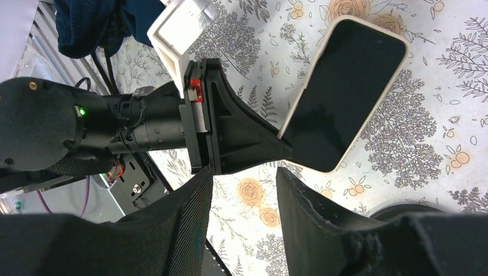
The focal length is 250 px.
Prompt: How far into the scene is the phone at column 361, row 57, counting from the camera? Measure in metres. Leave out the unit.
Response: 0.212

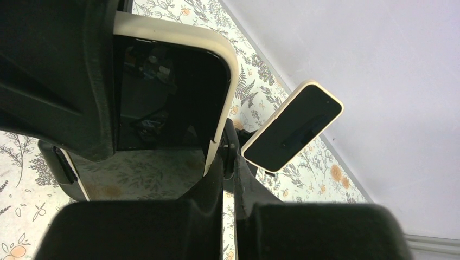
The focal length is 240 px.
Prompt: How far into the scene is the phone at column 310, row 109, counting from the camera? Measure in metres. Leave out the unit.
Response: 0.316

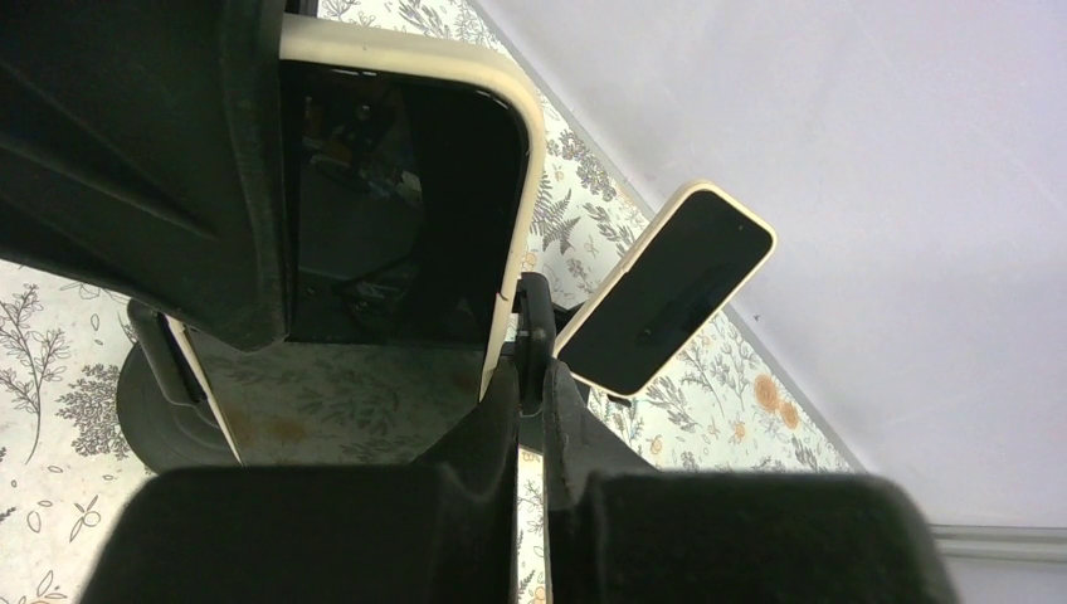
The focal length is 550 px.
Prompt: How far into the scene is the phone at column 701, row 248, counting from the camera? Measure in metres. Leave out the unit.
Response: 0.325

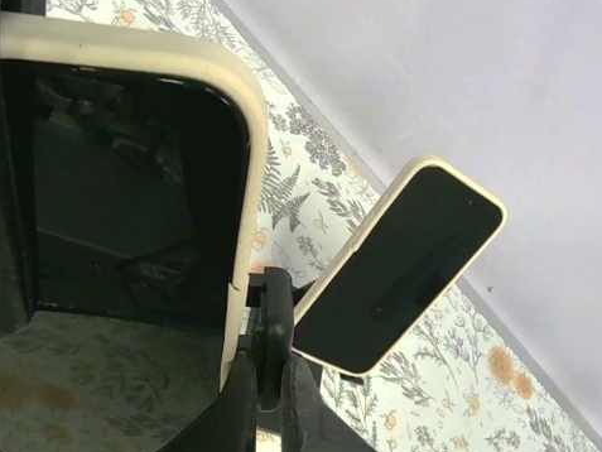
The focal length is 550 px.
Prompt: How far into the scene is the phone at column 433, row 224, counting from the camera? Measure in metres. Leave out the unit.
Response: 0.322

